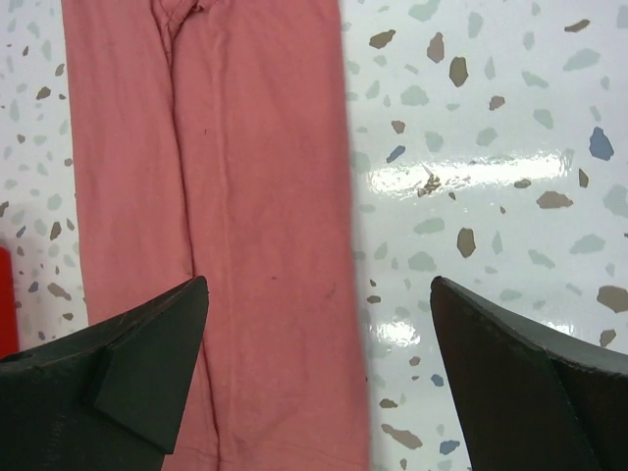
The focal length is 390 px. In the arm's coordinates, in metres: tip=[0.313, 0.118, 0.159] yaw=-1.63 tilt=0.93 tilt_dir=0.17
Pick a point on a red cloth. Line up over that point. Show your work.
Red cloth: at (10, 345)
Where the gripper would land: (378, 269)
Offset right in the picture: about -0.368 m
Offset up in the picture: about -0.081 m
Picture right, in the arm's axes = (cos(yaw), sin(yaw)) = (cos(-1.63), sin(-1.63)) = (-0.059, -0.998)
Picture up, in the arm's axes = (-sin(yaw), cos(yaw)) = (0.998, -0.059)
Move = offset right * picture right + offset up * picture up = -0.368 * (-0.059, -0.998) + (-0.081) * (0.998, -0.059) = (-0.059, 0.372) m
New position = tip + move = (0.313, 0.118) + (-0.059, 0.372) = (0.254, 0.490) m
Distance to move = sqrt((-0.059)^2 + 0.372^2) = 0.377 m
Lined up before the move (within 0.02 m)? 0.377 >= 0.02, so no
